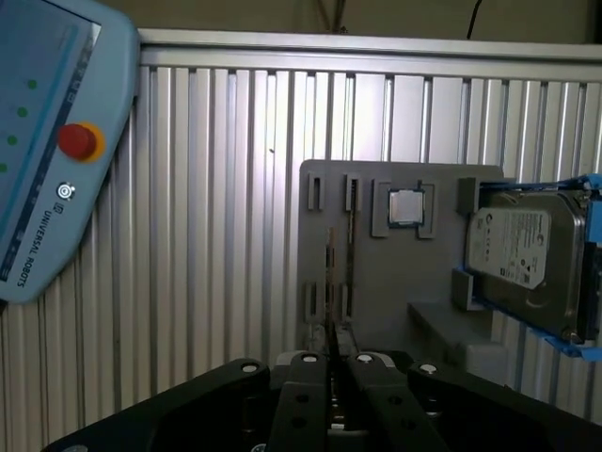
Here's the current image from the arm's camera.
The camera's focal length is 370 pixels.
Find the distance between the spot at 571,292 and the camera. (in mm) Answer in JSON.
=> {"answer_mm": 237}
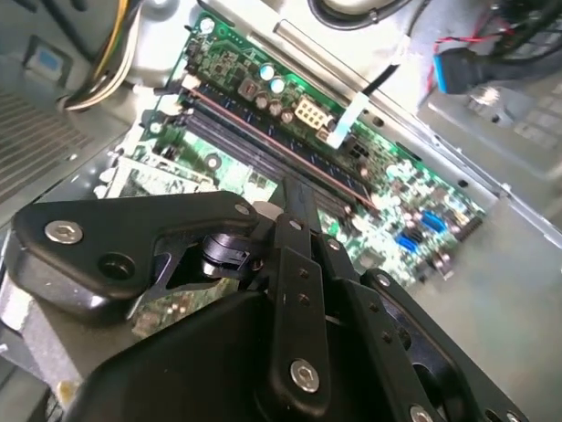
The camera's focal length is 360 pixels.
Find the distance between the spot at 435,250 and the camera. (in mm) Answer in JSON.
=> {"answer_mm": 291}
